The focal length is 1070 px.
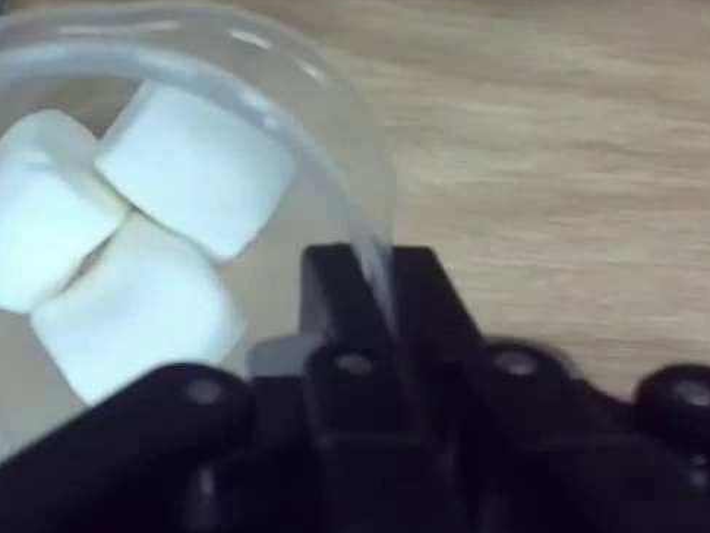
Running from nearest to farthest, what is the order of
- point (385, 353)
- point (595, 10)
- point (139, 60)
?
point (385, 353) → point (139, 60) → point (595, 10)

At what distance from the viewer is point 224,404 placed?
11.8 cm

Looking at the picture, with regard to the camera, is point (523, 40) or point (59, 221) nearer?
point (59, 221)

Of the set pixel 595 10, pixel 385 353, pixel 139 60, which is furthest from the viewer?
pixel 595 10

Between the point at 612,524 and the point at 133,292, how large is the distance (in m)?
0.10

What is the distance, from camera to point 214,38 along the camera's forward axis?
0.648ft

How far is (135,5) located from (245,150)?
5.3 centimetres

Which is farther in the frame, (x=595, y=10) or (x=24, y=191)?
(x=595, y=10)

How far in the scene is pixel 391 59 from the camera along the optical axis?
0.735 feet

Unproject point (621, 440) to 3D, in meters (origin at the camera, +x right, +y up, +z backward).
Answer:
(0.025, -0.017, -0.112)

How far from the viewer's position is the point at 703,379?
0.430 ft

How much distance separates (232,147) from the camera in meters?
0.17

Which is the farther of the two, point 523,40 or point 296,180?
point 523,40

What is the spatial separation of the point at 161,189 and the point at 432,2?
78 mm

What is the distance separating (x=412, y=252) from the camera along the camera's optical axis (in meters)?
0.17

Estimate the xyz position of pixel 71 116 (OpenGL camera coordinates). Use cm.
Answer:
(-5.0, 2.7, -18.5)

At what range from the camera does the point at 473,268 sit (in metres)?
0.25

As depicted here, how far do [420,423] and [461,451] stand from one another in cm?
2.1

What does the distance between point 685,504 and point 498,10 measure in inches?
5.56

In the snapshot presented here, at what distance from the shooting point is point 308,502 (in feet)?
0.41

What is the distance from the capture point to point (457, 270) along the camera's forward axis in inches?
9.68

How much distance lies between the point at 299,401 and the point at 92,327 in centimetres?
6.2

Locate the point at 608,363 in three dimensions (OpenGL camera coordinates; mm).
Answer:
(57, -22, -261)
